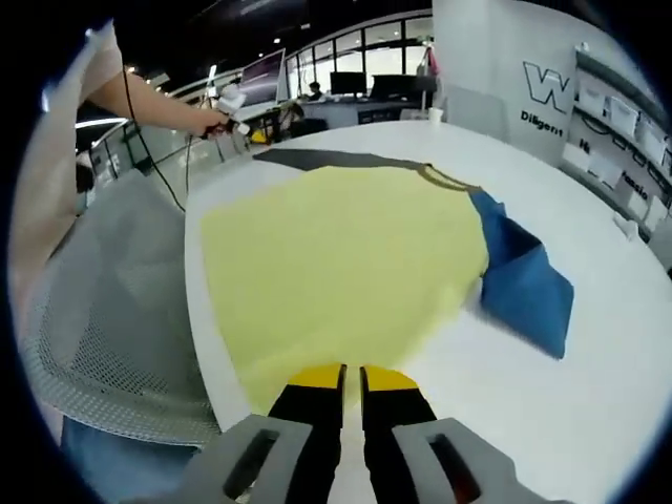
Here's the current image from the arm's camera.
- pixel 204,379 vs pixel 327,265 farther: pixel 327,265
- d(the blue sleeve @ 525,278, pixel 327,265): 19.4 cm
- the blue sleeve @ 525,278 depth from viewpoint: 14.7 cm
- pixel 219,237 camera distance: 28.4 cm
- pixel 418,252 depth from viewpoint: 23.7 cm
